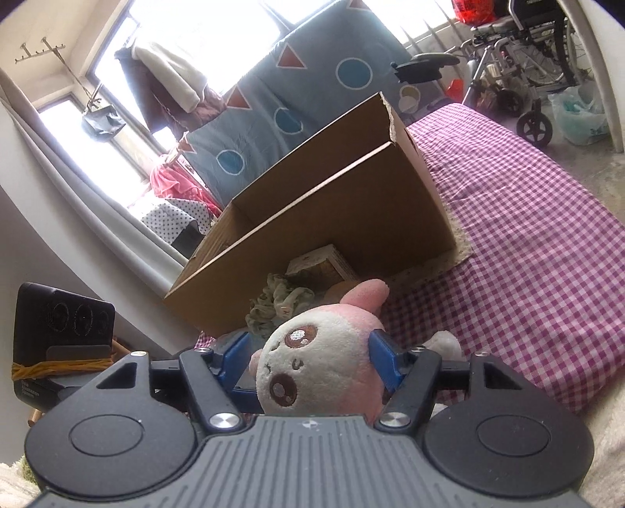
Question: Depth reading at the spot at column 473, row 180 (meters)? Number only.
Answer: 0.28

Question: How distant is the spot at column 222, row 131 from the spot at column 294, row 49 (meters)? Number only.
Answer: 0.74

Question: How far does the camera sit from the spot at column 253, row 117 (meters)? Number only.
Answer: 1.68

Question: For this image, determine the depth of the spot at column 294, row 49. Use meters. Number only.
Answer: 1.35

